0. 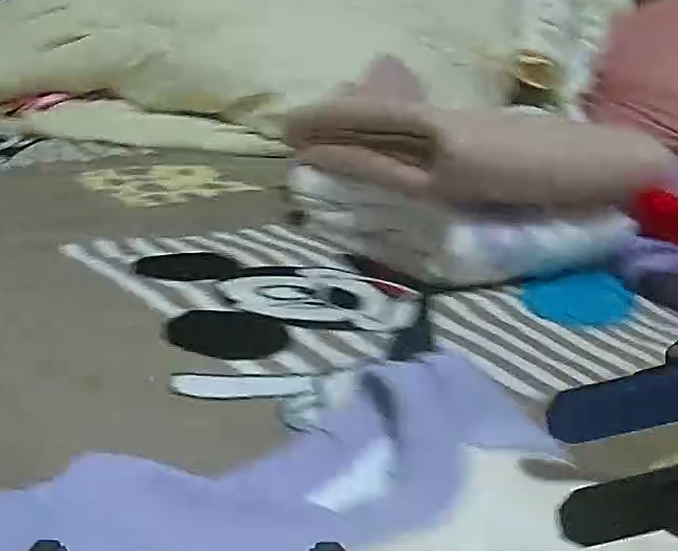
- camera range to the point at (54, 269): 47.5 cm.
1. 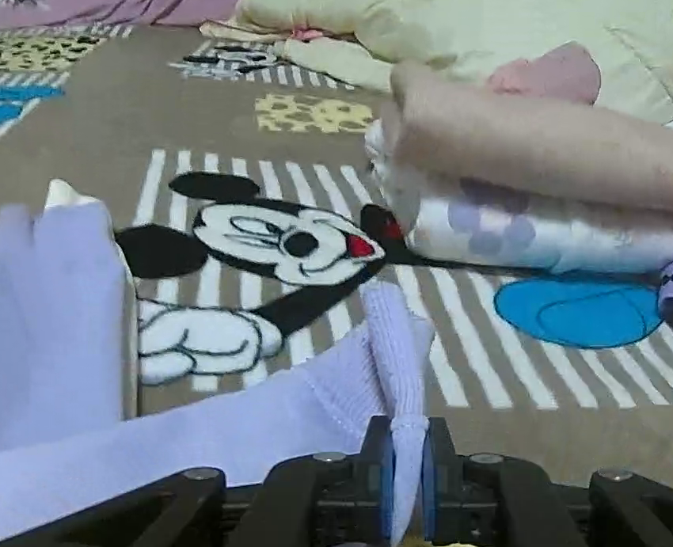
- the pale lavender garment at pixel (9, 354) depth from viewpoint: 23.5 cm.
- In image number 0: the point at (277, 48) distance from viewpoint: 87.1 cm.
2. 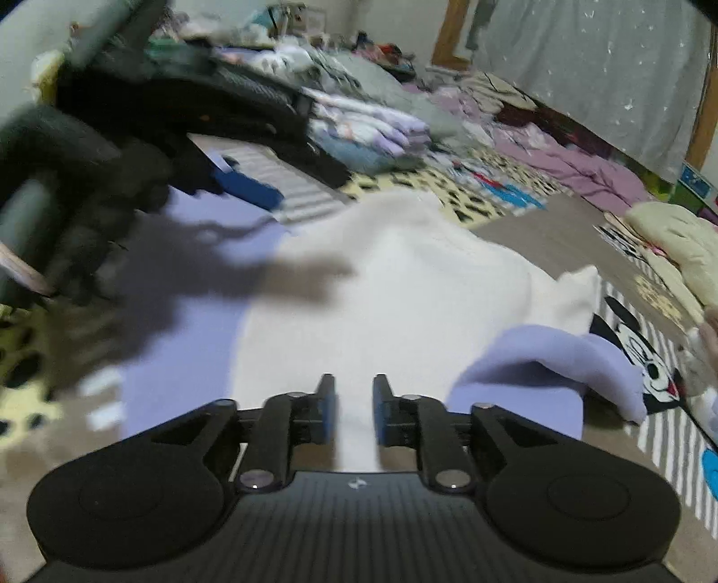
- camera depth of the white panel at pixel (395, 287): 25.7 cm.
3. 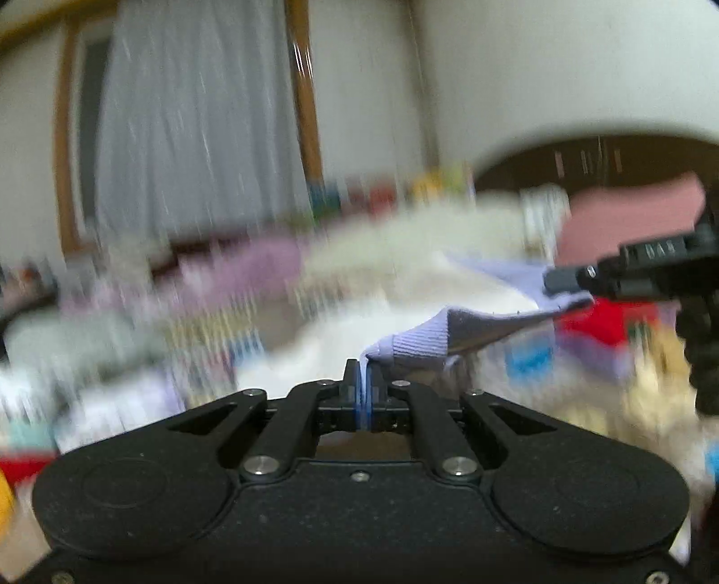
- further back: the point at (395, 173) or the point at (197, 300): The point at (395, 173).
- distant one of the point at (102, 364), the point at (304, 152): The point at (304, 152).
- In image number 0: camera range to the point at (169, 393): 34.5 cm.
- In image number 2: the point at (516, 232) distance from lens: 44.3 cm.
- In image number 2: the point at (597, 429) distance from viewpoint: 19.5 cm.
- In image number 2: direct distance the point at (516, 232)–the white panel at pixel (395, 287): 29.3 cm.
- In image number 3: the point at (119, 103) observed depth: 118.9 cm.
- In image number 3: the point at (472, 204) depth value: 115.4 cm.
